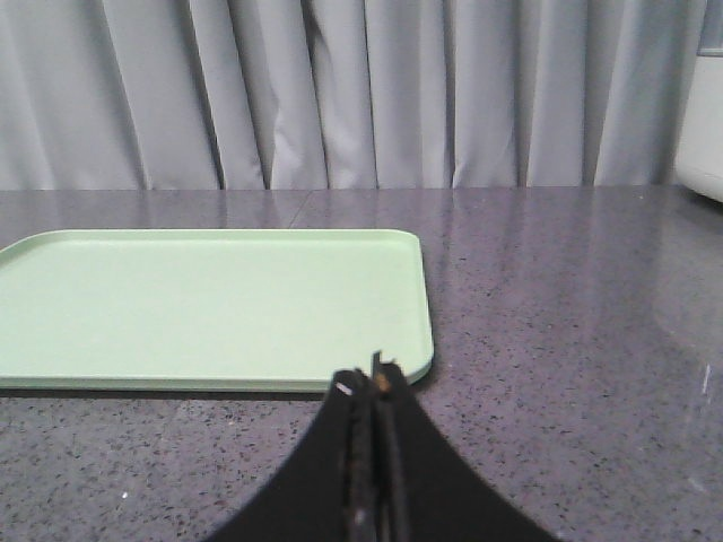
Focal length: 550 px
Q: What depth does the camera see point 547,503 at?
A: 22.8 cm
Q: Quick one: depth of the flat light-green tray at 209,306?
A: 40.7 cm
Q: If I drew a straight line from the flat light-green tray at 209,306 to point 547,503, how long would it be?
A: 26.5 cm
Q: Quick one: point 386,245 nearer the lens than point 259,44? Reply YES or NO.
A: YES
